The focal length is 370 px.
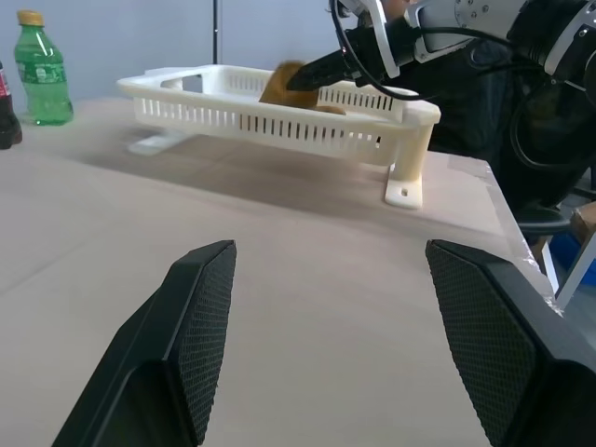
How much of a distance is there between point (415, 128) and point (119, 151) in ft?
1.246

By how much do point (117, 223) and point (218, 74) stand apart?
365 mm

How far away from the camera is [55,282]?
0.830ft

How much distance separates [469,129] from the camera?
860mm

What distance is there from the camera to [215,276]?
0.275 ft

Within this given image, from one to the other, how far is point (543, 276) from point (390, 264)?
13.6cm

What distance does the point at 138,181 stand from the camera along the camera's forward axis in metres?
0.416

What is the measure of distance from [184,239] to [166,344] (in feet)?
0.873

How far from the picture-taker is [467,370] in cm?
8.0

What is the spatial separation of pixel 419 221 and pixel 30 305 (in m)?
0.342

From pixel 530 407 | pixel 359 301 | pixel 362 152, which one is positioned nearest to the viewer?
pixel 530 407

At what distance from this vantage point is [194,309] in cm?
6.8

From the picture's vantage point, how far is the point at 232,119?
1.278 feet

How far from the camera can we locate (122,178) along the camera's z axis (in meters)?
0.417

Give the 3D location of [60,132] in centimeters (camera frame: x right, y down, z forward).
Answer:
(-36.1, -14.0, 54.4)

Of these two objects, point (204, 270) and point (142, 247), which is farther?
point (142, 247)

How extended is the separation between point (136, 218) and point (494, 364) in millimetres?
333

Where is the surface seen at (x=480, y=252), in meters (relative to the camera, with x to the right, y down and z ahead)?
(0.040, 0.006, 0.081)

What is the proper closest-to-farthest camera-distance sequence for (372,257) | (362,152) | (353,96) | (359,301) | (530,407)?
1. (530,407)
2. (359,301)
3. (372,257)
4. (362,152)
5. (353,96)

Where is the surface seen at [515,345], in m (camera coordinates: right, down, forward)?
(0.038, 0.021, 0.063)

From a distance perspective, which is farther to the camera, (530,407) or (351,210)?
(351,210)

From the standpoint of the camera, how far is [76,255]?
282 mm

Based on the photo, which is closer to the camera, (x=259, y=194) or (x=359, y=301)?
(x=359, y=301)
